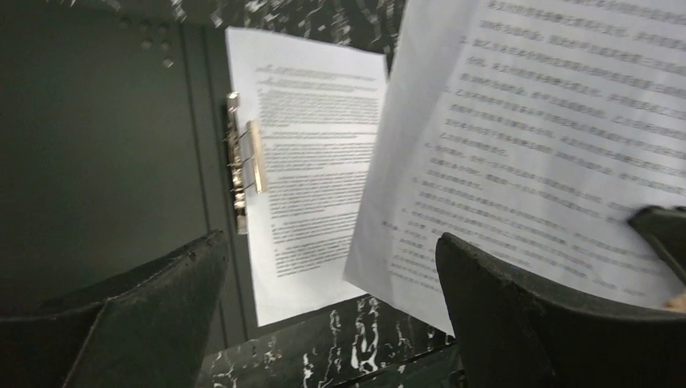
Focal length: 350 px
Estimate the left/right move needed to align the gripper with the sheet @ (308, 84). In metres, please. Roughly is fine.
0.03 metres to the left
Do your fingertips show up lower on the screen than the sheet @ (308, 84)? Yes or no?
yes
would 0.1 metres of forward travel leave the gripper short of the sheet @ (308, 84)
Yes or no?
yes
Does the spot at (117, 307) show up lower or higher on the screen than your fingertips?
lower
